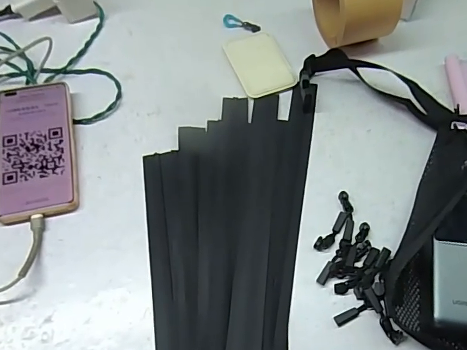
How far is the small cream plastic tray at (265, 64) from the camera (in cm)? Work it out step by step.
Endpoints: (248, 34), (278, 92)
True span ≈ 8.3 cm
Span in the image = √((278 − 248)² + (92 − 34)²) = 65 px
Focal length ≈ 410 px
Depth = focal length × true span / span in the image = 410 × 8.3 / 65 = 52.4 cm
